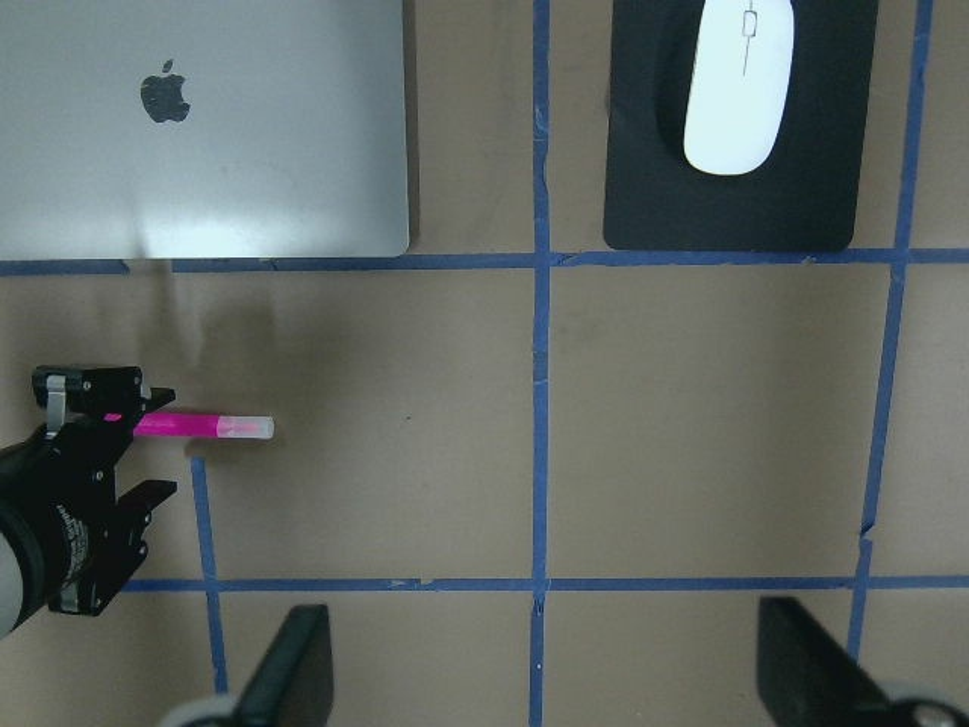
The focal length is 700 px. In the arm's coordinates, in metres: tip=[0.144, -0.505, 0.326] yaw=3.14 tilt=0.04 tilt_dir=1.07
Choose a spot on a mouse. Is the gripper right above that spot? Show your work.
Mouse: pixel (745, 38)
Going straight down, the gripper lands at: (514, 376)
Error right in the image ≈ 0.142 m
Error up in the image ≈ 0.208 m
Image right, in the arm's axes = (cos(yaw), sin(yaw)) = (cos(3.14), sin(3.14)) = (-1.000, 0.002)
Image up, in the arm's axes = (-sin(yaw), cos(yaw)) = (-0.002, -1.000)
Move = error right * image right + error up * image up = 0.142 * (-1.000, 0.002) + 0.208 * (-0.002, -1.000) = (-0.142, -0.208) m
Goal = tip + move = (0.144, -0.505) + (-0.142, -0.208) = (0.002, -0.713) m
Length of the move = sqrt((-0.142)^2 + (-0.208)^2) = 0.252 m
Lined up (within 0.02 m)? 0.252 >= 0.02, so no
